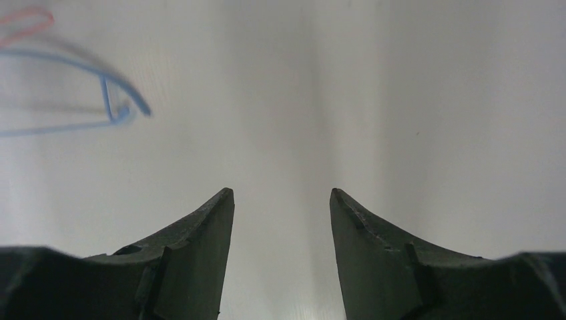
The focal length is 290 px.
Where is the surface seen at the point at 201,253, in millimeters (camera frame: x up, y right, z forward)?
(-29, -26, 90)

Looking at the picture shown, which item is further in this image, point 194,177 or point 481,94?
point 194,177

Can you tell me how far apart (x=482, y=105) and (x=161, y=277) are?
375 millimetres

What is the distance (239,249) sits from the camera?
1.308 feet

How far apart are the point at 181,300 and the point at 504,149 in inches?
15.09

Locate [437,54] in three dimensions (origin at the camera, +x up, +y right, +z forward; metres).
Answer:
(0.120, 0.172, 0.324)

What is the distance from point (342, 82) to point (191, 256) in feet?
1.00

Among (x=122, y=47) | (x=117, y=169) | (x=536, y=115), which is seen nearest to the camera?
(x=536, y=115)

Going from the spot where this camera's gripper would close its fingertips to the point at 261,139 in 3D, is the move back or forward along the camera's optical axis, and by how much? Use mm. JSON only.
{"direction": "forward", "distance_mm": 219}

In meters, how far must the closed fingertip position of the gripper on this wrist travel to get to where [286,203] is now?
0.23

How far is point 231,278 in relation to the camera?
408 mm

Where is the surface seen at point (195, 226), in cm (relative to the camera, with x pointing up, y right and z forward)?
(-2.1, -2.9, 9.3)

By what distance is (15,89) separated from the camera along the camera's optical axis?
40.9 cm

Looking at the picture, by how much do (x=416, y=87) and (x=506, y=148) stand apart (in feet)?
0.41

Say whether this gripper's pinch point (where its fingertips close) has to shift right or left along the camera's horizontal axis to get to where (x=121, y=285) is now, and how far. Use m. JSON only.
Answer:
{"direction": "left", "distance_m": 0.026}

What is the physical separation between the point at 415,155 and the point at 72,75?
466 mm

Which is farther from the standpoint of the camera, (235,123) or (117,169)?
(117,169)

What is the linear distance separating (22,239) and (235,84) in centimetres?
42.6

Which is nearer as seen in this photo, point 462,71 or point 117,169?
point 462,71

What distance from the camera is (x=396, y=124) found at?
34.2 cm

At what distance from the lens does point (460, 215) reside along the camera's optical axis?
34.8 cm

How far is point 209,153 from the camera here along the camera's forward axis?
38.2 centimetres

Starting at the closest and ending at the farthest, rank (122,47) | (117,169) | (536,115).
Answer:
(536,115) < (122,47) < (117,169)

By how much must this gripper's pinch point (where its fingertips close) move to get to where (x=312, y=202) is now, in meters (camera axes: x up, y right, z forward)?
(-0.037, 0.037, 0.223)

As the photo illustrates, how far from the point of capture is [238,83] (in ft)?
1.19

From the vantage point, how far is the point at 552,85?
12.29 inches

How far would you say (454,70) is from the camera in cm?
32.4
